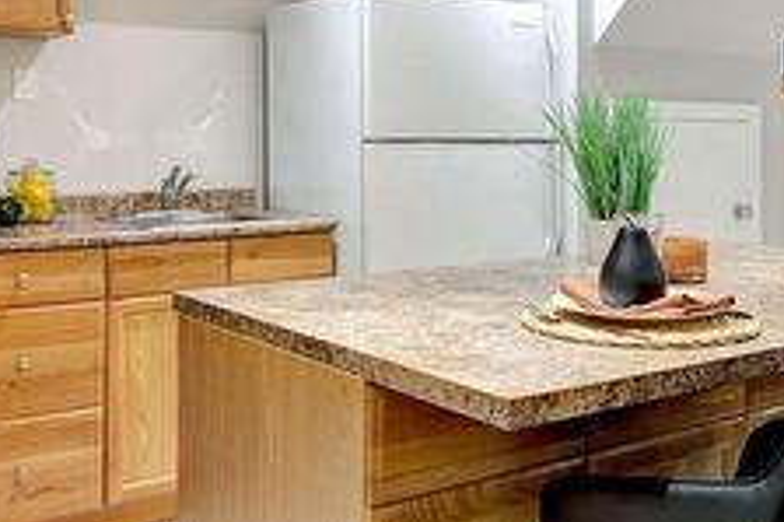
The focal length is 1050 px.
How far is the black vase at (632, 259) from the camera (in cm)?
163.6
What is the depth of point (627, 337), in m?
1.549
